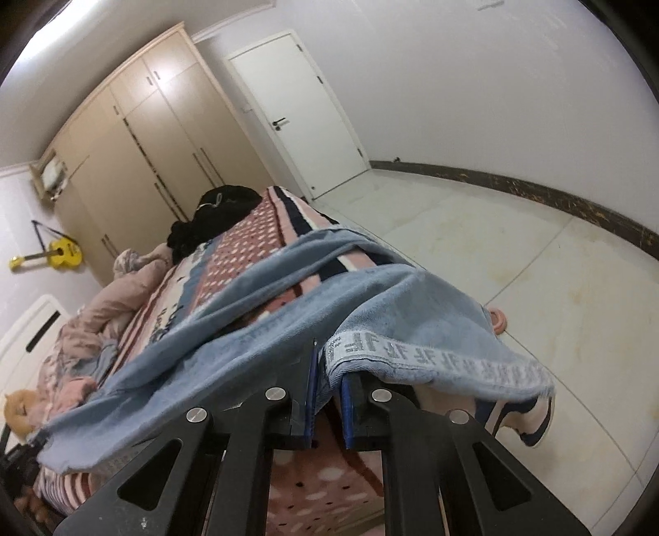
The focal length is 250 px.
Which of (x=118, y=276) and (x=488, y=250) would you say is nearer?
(x=488, y=250)

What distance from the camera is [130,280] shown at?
1000 mm

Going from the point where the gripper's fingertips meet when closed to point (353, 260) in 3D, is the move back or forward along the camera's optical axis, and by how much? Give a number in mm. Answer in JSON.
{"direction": "forward", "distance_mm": 189}

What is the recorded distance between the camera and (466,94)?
0.939 m

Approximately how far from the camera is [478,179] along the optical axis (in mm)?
1305

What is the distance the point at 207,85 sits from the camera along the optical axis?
5.022ft

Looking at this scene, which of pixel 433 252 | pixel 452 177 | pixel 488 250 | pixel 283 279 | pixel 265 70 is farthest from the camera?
pixel 265 70

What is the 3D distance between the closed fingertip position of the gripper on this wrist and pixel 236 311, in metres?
0.225

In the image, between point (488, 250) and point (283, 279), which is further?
point (488, 250)

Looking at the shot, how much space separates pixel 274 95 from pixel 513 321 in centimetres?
284.9

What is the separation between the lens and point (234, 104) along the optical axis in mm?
2105

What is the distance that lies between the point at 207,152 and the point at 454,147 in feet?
6.302

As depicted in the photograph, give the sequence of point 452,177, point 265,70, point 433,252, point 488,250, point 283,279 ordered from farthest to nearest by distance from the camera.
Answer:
point 265,70 > point 452,177 > point 433,252 > point 488,250 > point 283,279

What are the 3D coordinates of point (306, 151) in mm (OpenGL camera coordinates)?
(-190, 1415, -2555)

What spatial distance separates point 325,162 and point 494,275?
2.366 meters

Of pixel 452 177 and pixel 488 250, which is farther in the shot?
pixel 452 177

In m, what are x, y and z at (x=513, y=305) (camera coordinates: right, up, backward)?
(0.627, -0.085, -0.665)

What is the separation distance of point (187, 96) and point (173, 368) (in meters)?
2.299

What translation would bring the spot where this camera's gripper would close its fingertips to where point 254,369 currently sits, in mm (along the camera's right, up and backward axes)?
(-55, -34, -57)

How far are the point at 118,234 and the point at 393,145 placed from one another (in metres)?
2.750

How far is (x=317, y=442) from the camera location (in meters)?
0.172

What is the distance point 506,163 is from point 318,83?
222.4 centimetres

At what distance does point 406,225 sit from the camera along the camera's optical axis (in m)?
1.413

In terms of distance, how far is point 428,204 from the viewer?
147.0 centimetres

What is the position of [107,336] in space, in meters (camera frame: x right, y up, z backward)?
(-0.956, -0.250, -0.803)

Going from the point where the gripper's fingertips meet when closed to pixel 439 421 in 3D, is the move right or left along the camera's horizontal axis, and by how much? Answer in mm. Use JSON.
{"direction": "right", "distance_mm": 33}

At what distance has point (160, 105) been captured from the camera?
4.815 feet
